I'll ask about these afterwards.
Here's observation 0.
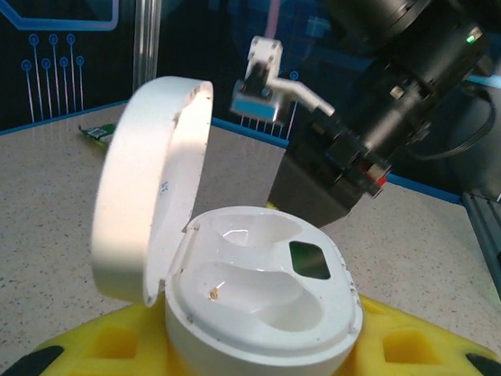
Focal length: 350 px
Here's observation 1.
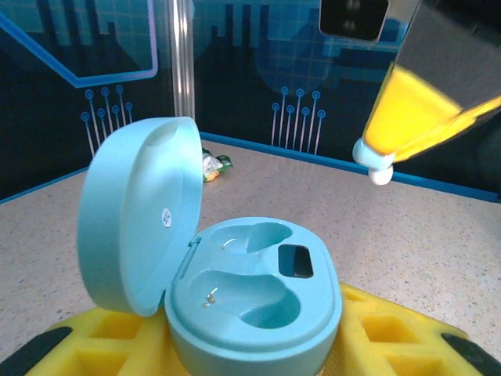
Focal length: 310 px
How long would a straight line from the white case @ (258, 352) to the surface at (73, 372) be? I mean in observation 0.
29mm
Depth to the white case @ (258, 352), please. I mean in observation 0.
54mm
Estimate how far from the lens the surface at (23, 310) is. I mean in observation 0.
276mm
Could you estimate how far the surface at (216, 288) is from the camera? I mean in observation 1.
72mm
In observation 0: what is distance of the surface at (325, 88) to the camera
697mm
